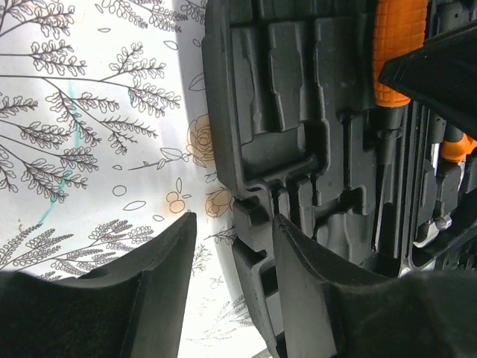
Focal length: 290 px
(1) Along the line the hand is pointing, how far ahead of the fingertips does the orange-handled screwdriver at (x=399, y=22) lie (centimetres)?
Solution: 8.3
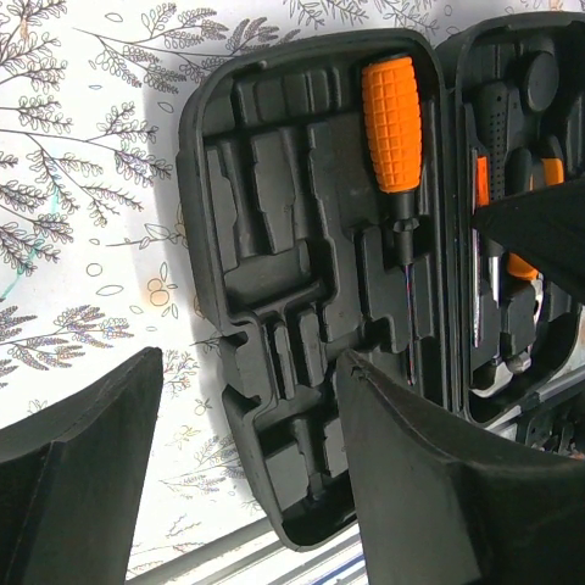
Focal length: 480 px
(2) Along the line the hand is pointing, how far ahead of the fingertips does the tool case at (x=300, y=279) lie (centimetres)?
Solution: 8.1
